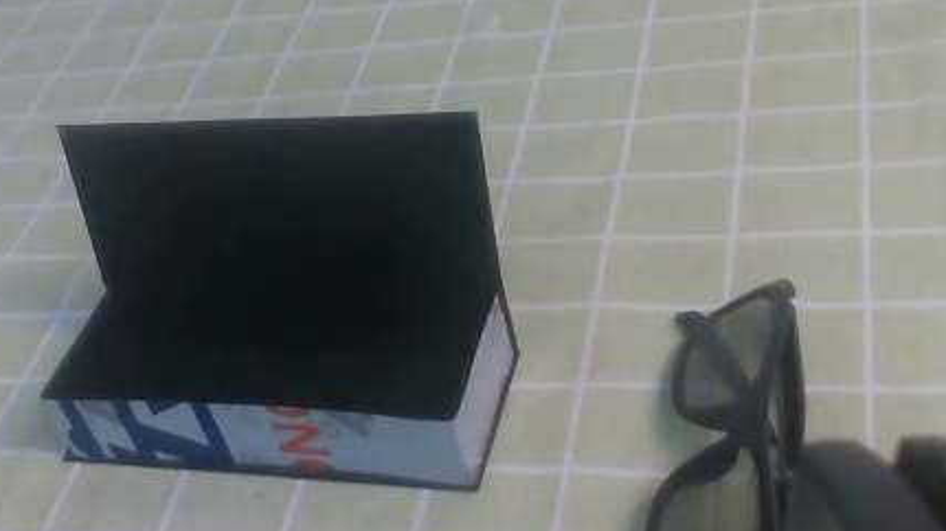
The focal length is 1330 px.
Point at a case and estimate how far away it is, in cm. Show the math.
Location: (282, 299)
Edges: (273, 471), (296, 119)
Apparent size = √((296 − 273)² + (471 − 119)²) = 353 px
True size ≈ 12.6 cm
Depth = focal length × true size / apparent size = 1330 × 12.6 / 353 = 47.5 cm
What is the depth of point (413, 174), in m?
0.445
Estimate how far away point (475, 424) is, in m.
0.448
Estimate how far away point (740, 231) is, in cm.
50.4
